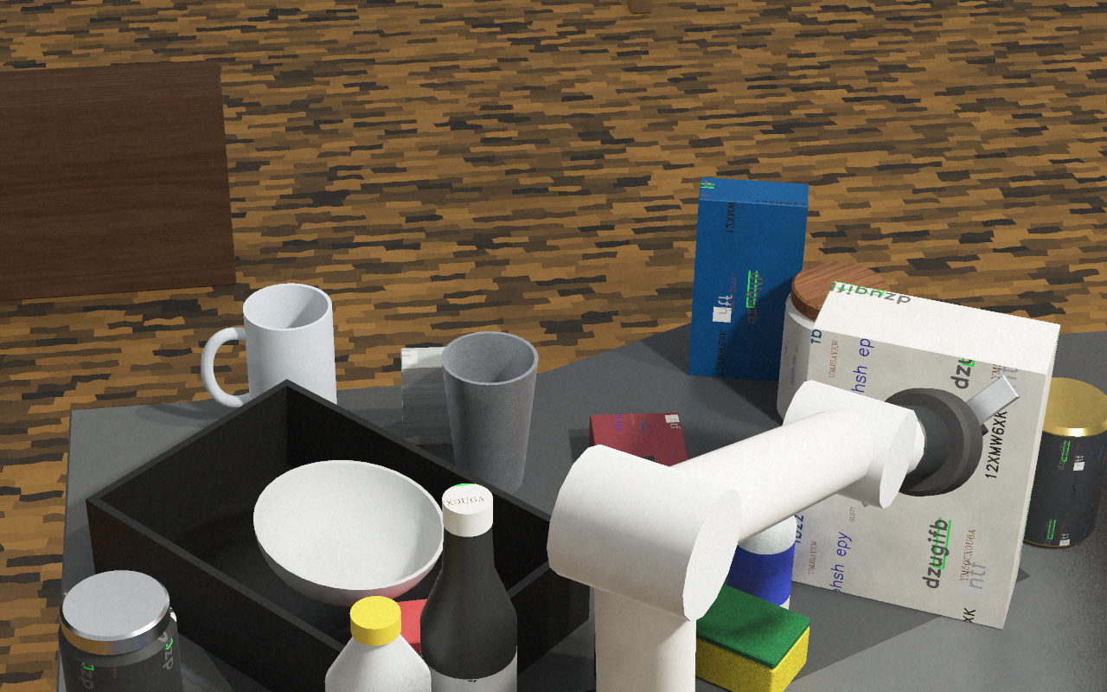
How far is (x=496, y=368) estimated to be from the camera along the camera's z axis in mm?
1652

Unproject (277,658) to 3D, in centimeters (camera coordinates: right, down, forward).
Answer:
(-18.6, 21.1, 144.5)

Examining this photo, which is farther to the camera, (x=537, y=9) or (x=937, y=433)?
(x=537, y=9)

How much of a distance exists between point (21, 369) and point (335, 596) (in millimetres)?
1722

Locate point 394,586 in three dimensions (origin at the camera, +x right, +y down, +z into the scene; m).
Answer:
(-0.108, 0.163, 1.456)

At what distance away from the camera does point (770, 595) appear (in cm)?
151.8

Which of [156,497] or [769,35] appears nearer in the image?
[156,497]

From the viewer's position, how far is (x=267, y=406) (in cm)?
163.5

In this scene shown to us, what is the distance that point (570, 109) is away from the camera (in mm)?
3760

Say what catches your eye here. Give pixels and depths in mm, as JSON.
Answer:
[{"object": "cup", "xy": [490, 404], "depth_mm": 1592}, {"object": "bottle", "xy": [469, 604], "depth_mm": 1292}]

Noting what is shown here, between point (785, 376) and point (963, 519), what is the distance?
10.27 inches

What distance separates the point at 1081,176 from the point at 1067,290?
14.70 inches

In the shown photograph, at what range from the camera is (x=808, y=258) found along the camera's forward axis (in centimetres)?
334.8

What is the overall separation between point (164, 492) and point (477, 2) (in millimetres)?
2671

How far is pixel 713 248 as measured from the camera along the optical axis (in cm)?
172.9

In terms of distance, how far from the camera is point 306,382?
1678mm

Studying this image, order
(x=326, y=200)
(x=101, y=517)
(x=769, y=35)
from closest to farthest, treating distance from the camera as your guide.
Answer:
(x=101, y=517) → (x=326, y=200) → (x=769, y=35)

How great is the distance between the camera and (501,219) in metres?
3.434
